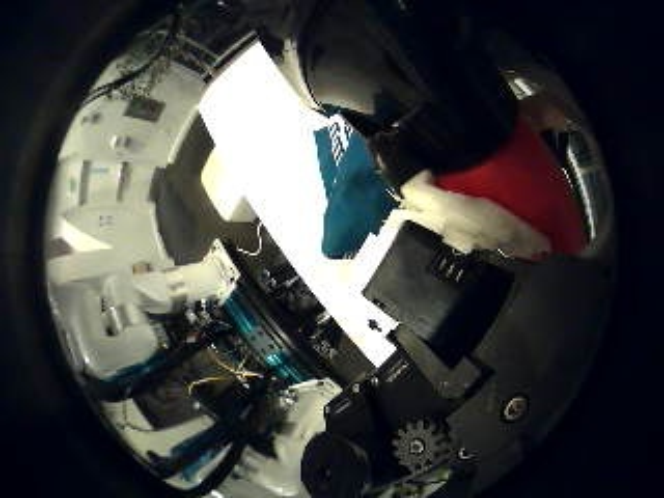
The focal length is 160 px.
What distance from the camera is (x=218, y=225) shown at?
1282 mm

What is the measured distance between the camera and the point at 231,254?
399mm

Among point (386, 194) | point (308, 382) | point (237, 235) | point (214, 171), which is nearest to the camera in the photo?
point (386, 194)

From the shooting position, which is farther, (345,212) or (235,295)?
(235,295)

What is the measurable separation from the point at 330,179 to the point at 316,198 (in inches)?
2.32

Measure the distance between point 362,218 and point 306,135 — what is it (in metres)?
0.31

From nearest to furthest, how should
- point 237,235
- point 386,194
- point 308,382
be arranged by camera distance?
point 386,194 < point 308,382 < point 237,235

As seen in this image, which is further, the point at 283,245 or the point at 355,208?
the point at 283,245

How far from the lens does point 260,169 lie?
0.42 meters

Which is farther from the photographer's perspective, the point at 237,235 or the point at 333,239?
the point at 237,235

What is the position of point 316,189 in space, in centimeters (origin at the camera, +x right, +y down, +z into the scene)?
(-3.5, -13.4, 36.9)

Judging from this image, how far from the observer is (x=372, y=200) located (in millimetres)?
235

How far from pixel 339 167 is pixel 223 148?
0.54 m

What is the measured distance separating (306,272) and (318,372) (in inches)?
10.61

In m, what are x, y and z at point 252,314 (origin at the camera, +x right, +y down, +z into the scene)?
(-0.221, 0.192, 0.395)

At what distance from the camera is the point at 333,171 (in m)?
0.34

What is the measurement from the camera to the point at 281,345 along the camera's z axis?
371 mm

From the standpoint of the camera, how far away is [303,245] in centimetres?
39.1

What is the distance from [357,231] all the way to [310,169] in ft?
0.76

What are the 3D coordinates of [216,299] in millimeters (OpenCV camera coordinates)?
(-367, 174, 426)

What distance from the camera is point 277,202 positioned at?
0.41m

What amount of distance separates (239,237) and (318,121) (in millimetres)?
1143

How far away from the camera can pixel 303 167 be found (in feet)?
1.22
